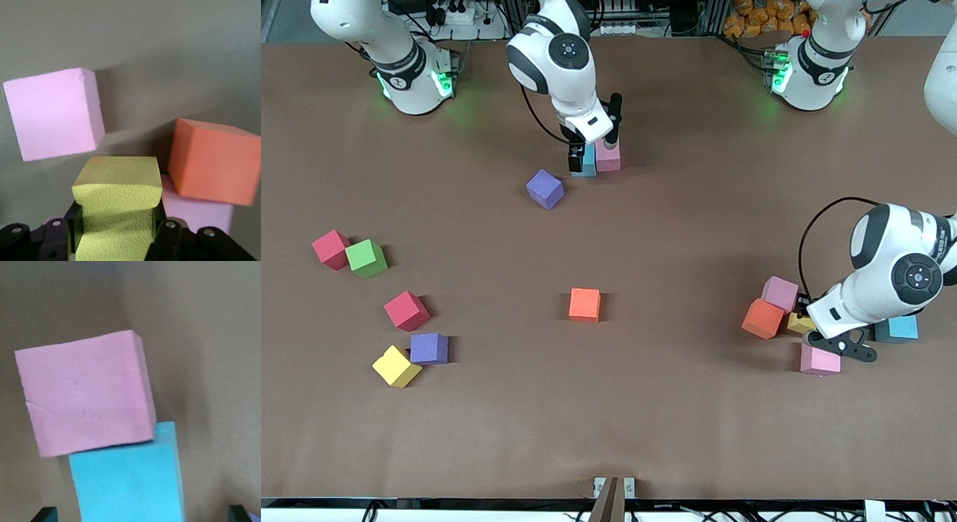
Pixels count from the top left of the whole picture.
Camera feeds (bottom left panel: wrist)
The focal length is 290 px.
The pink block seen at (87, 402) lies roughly 6.9 cm from the fingertips.
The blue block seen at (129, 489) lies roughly 1.6 cm from the fingertips.
